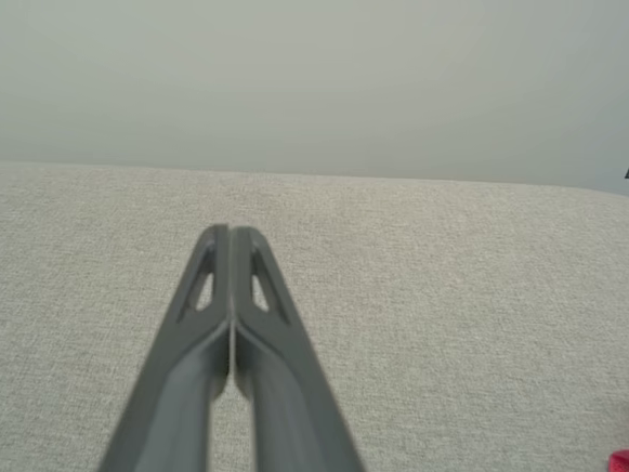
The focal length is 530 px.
Prompt: what depth is pixel <554, 104> at
Response: 69.0 centimetres

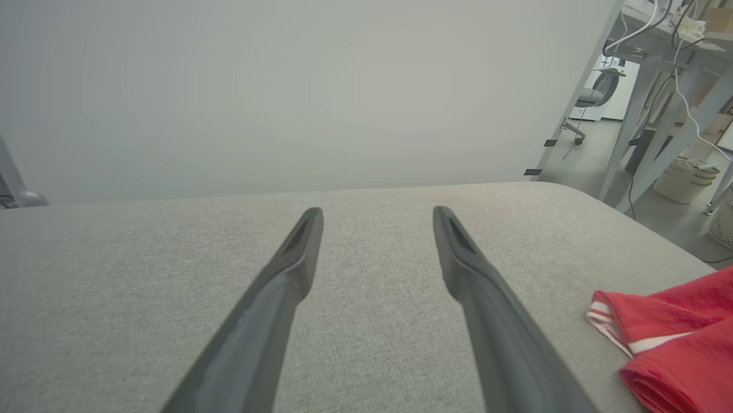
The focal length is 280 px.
Prompt: what depth is pixel <576, 355> at
Response: 22.1 centimetres

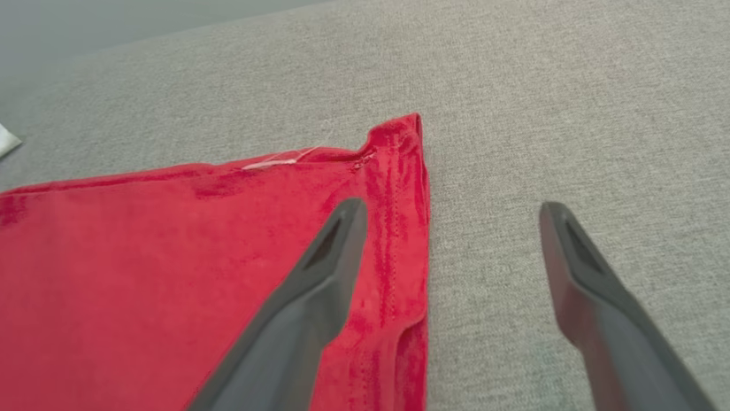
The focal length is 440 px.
Prompt: what depth is pixel <534, 281> at
Response: 15.9 centimetres

